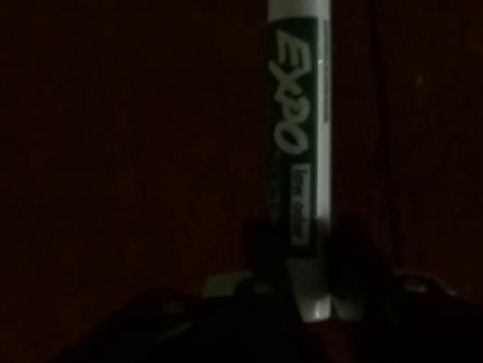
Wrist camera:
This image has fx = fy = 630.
Estimate the distance between the camera and the dark green label. I need it in inches. A rough figure will do. Tell me briefly.
Answer:
Around 6 in.
